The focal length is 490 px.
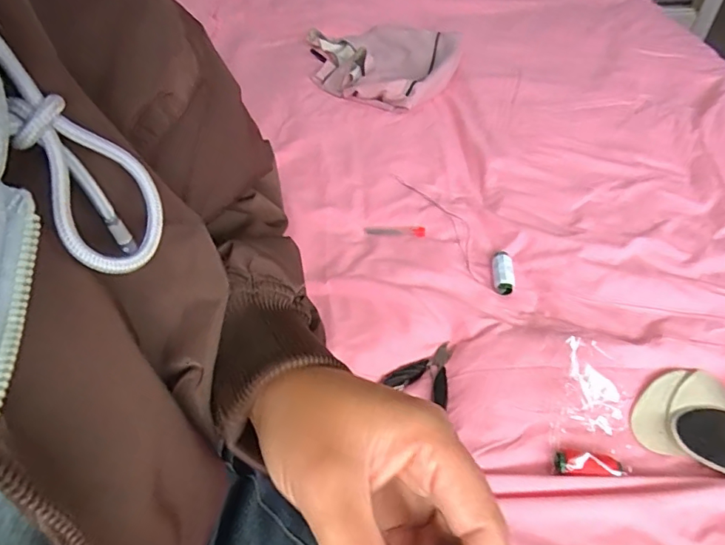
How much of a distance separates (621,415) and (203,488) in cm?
41.2

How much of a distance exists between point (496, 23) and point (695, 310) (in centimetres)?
83.2

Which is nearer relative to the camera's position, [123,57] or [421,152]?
[123,57]

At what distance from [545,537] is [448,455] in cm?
30.2

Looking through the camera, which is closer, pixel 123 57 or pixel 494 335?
pixel 123 57

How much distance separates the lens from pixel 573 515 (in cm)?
41.6

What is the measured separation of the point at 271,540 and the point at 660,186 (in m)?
0.702

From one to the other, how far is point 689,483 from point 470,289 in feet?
0.944

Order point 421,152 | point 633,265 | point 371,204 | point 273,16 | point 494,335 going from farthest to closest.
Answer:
point 273,16 → point 421,152 → point 371,204 → point 633,265 → point 494,335

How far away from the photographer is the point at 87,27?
0.171 meters

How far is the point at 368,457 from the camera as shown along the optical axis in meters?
0.180

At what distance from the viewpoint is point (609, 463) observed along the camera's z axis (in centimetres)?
44.7

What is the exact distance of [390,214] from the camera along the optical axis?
70.8cm

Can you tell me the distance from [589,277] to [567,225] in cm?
9.7

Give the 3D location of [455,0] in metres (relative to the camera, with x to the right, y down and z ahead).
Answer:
(0.226, -0.662, 1.203)

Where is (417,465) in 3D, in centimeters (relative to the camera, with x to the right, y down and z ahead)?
(2.0, 7.0, 18.0)

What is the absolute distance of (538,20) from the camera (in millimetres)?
1146

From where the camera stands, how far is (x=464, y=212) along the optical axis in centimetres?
70.5

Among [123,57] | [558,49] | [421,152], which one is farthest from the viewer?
[558,49]

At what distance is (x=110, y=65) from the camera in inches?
7.02

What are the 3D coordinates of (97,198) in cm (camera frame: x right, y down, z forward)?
(-9.4, -2.6, 17.6)

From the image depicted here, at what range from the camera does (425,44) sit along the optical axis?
104.8cm

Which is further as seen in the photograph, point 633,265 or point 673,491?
point 633,265
